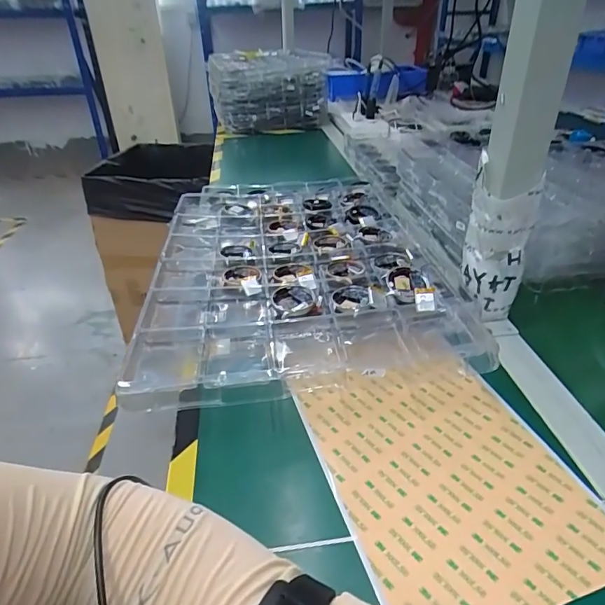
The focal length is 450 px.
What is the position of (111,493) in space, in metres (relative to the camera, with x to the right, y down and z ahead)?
(-0.106, 0.106, 0.251)

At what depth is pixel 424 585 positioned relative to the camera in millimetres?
267

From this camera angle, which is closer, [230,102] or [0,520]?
[0,520]

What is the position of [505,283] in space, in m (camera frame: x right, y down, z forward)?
(0.205, -0.019, 0.456)

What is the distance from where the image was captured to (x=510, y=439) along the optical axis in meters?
0.351

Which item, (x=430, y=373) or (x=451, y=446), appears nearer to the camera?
(x=451, y=446)

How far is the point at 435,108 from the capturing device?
1192 mm

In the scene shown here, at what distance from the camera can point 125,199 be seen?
4.336ft

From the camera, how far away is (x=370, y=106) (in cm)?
120.3

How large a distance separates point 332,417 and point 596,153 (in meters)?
0.666

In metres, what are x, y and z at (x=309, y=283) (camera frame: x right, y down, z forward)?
(0.008, -0.020, 0.480)

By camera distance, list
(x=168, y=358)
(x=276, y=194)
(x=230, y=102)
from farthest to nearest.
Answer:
1. (x=230, y=102)
2. (x=276, y=194)
3. (x=168, y=358)

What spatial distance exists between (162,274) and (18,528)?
0.348m

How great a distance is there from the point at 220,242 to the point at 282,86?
82.2 cm

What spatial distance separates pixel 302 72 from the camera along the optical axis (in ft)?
4.075

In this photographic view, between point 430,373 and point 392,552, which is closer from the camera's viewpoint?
point 392,552

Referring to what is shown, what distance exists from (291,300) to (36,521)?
0.292m

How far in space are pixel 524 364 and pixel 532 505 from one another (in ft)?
0.598

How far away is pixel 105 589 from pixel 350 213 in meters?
0.538

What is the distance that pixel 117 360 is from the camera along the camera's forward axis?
1631 mm

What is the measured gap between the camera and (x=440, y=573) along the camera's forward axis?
0.273 m

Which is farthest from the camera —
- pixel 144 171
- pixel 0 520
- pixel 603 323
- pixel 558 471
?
pixel 144 171

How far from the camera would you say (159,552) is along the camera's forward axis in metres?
0.226
